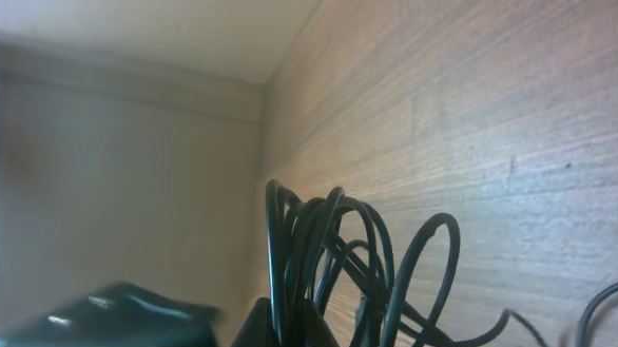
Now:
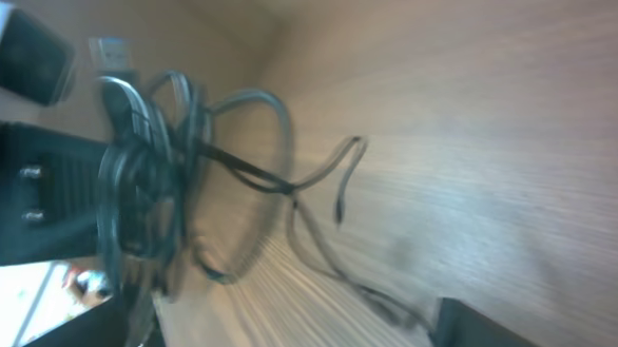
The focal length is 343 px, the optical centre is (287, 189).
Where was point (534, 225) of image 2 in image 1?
[577, 187]
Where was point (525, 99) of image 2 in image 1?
[509, 68]
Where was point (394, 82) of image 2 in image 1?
[382, 101]
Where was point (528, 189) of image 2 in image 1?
[554, 152]
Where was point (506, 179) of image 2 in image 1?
[527, 151]
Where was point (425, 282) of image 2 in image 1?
[493, 287]
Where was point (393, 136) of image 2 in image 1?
[402, 151]
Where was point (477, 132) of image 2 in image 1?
[477, 116]
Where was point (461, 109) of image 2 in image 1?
[452, 101]
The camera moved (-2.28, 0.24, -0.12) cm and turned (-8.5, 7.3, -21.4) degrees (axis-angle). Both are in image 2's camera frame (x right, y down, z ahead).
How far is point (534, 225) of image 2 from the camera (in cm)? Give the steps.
In image 1: (577, 187)
Lens distortion: small
With the camera's turn undone = (577, 187) rotated by (8.5, -7.3, 21.4) degrees = (499, 228)
Shift in x = 499 − 534 = -35 px
Pixels from centre = 499 − 287 = 212 px
Depth = (focal length × move right − pixels from centre × move ahead) ÷ shift = (343 × (-2.28) − 212 × (-0.12)) ÷ (-35) = (-782.04 − (-25.44)) ÷ (-35) = -756.6 ÷ (-35) = 21.6 cm
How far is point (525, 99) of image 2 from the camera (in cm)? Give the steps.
In image 1: (509, 68)
Lens distortion: small
With the camera's turn undone = (509, 68) rotated by (8.5, -7.3, 21.4) degrees = (496, 102)
Shift in x = 496 − 525 = -29 px
Pixels from centre = 496 − 287 = 209 px
Depth = (focal length × move right − pixels from centre × move ahead) ÷ shift = (343 × (-2.28) − 209 × (-0.12)) ÷ (-29) = (-782.04 − (-25.08)) ÷ (-29) = -756.96 ÷ (-29) = 26.1 cm
